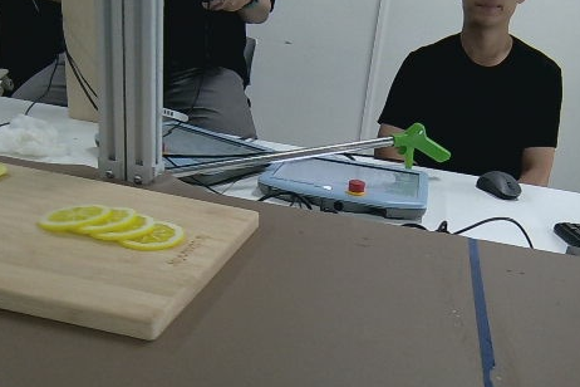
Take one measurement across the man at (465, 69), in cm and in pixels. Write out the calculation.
Actual size: about 42.9 cm
Opposite edges: (405, 60), (561, 85)
Size in pixels = sqrt((561 - 405)^2 + (85 - 60)^2) = 158 px
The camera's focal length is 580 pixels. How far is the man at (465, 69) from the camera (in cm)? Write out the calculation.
Distance from the camera = focal length * actual size / size in pixels = 580 * 42.9 / 158 = 157.5 cm
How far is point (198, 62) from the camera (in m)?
1.587
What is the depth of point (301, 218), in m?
0.656
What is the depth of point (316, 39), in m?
2.399
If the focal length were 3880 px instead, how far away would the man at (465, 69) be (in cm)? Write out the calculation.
Distance from the camera = focal length * actual size / size in pixels = 3880 * 42.9 / 158 = 1053.5 cm
